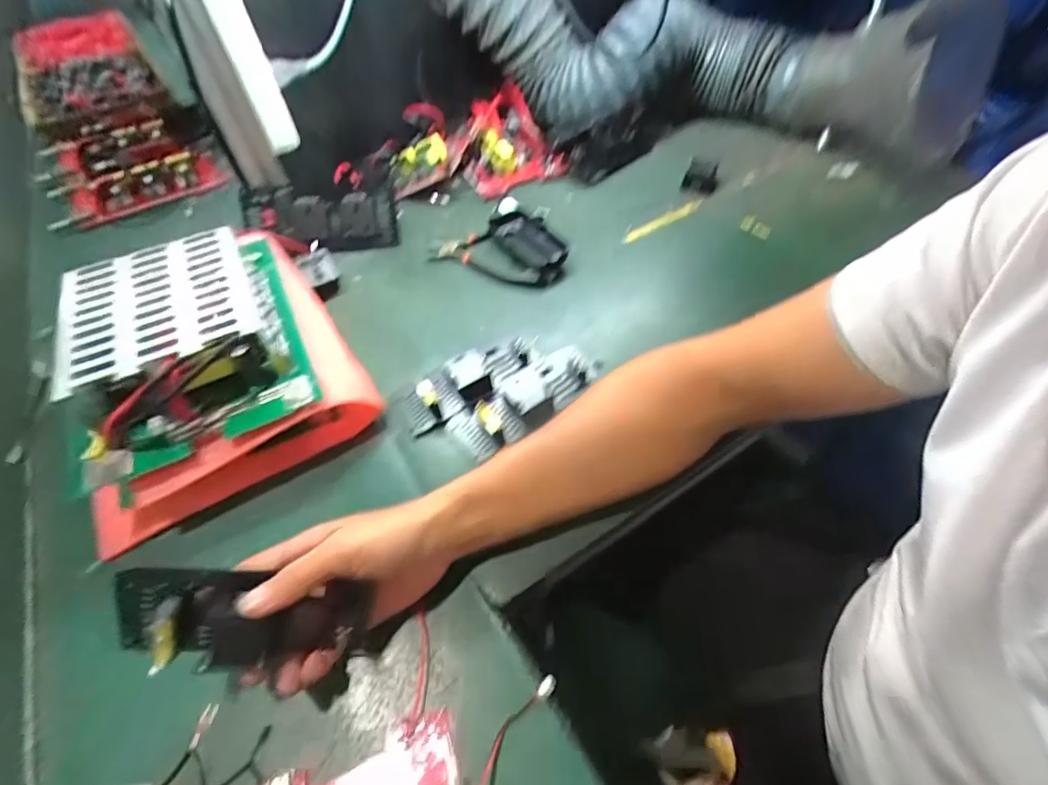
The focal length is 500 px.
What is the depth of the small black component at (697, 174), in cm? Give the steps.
Edges: (706, 159), (697, 194)
True span ≈ 4.5 cm
Span in pixels = √((706 - 697)² + (194 - 159)²) = 36 px
Depth = focal length · true span / span in pixels = 500 · 4.5 / 36 = 62.5 cm
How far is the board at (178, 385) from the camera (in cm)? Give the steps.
Edges: (50, 400), (294, 315)
True span ≈ 21.8 cm
Span in pixels = √((294 - 50)² + (400 - 315)²) = 258 px
Depth = focal length · true span / span in pixels = 500 · 21.8 / 258 = 42.2 cm
